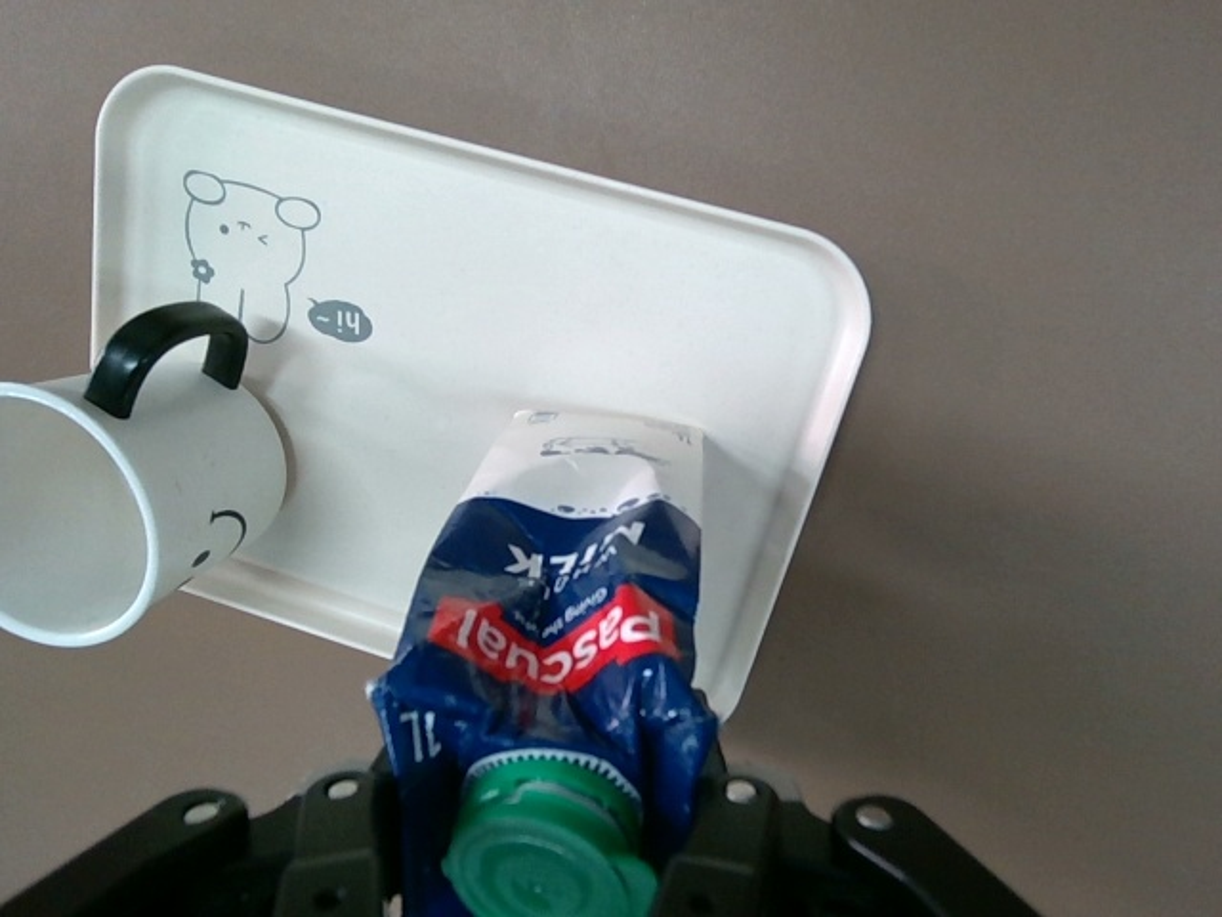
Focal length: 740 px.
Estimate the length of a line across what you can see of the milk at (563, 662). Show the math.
Real span ≈ 5.1 cm
Edges: (392, 662), (694, 662)
Span in pixels = 694 - 392 = 302 px
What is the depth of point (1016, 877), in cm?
32.7
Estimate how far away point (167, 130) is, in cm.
29.3
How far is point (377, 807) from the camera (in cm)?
11.4
